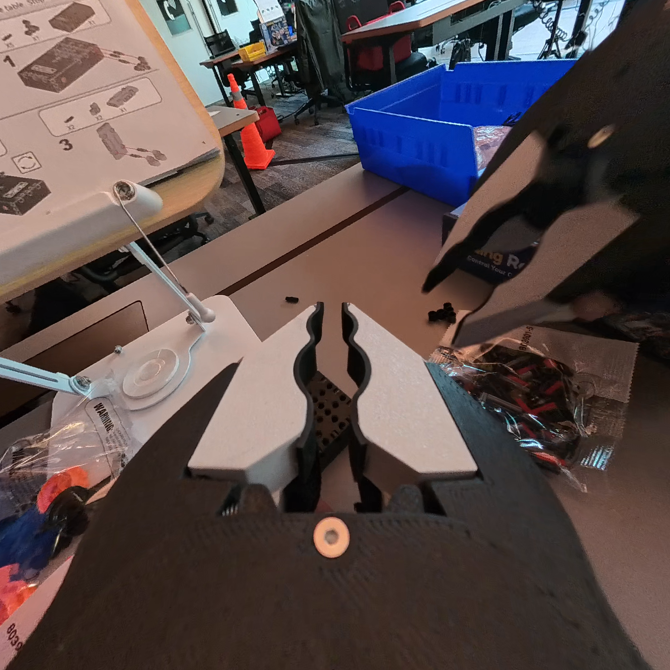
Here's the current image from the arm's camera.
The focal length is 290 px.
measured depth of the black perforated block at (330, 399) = 9 in.
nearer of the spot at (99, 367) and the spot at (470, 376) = The spot at (470, 376).
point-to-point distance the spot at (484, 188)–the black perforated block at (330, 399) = 7 in.
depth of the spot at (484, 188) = 7 in.
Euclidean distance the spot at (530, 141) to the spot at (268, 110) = 166 in.
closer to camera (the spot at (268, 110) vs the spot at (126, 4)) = The spot at (126, 4).
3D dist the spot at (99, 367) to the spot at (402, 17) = 102 in.
